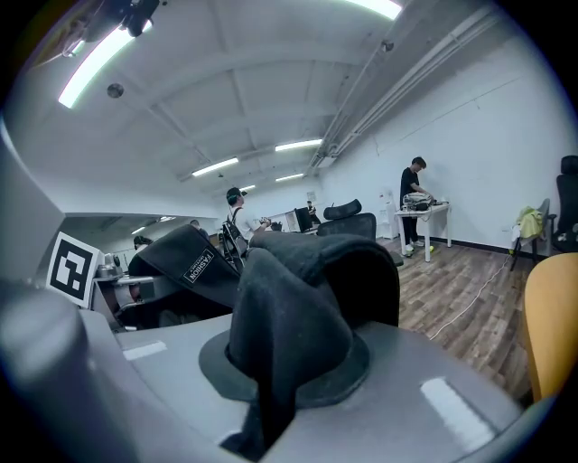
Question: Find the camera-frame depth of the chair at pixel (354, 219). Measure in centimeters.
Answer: 115.4 centimeters.

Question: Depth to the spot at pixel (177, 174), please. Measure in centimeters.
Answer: 365.2 centimeters.

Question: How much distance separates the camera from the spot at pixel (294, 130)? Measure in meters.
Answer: 3.582 meters.

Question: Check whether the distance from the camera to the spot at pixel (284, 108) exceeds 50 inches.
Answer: Yep.

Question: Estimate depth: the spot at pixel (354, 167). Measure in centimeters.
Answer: 401.7 centimeters.

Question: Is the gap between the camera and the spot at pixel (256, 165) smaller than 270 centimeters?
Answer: Nope.

